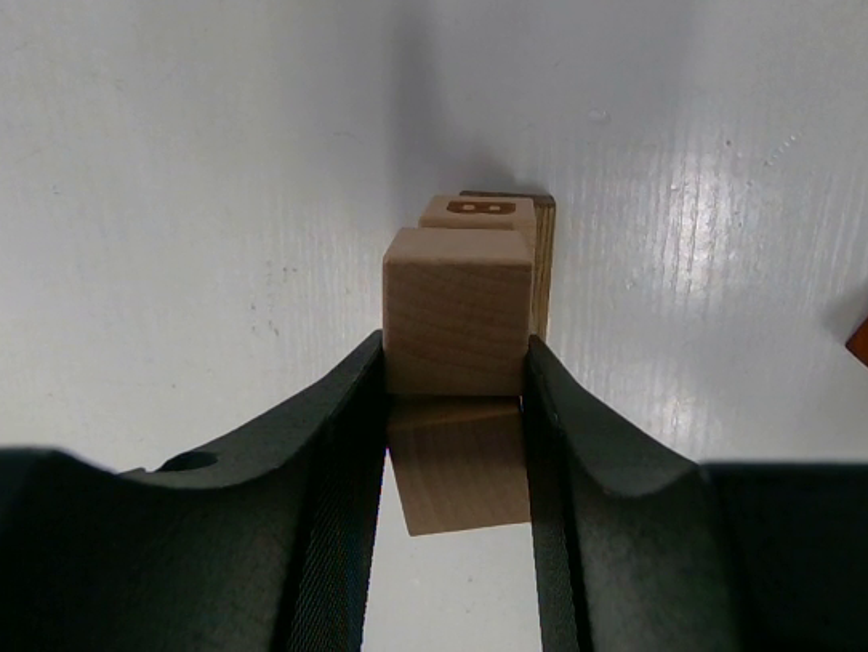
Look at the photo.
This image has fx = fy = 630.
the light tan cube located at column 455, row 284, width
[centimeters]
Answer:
about 2.9 cm
